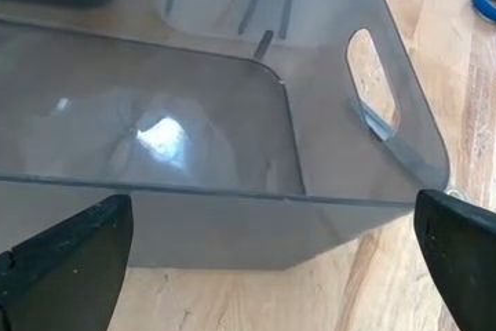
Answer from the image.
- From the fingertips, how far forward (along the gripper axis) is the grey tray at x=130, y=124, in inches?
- approx. 4.4in
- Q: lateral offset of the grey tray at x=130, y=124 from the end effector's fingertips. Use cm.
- 6.0cm to the left
